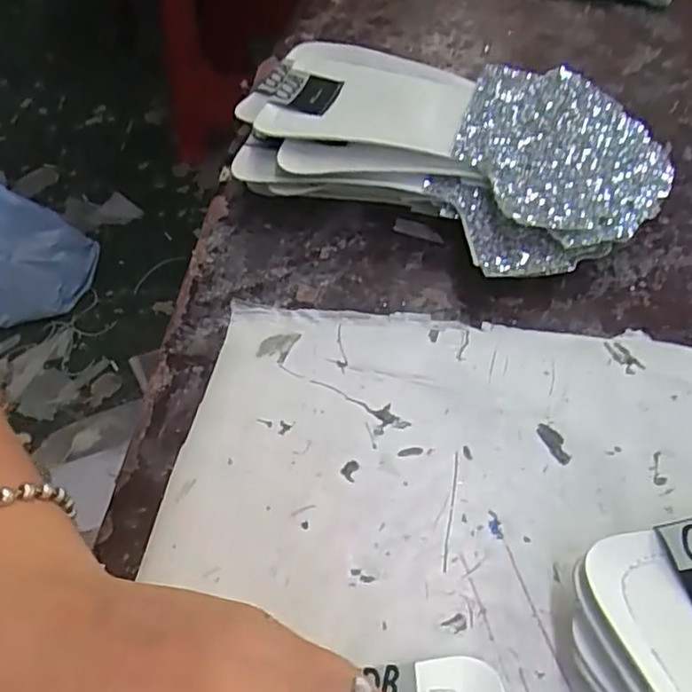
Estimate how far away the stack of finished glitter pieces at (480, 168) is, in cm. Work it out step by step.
Edges: (241, 148), (670, 192)
Physical size: about 23.1 cm
Size in pixels = sqrt((670 - 241)^2 + (192 - 148)^2) = 431 px
Focal length: about 660 px
Depth = focal length * physical size / size in pixels = 660 * 23.1 / 431 = 35.4 cm
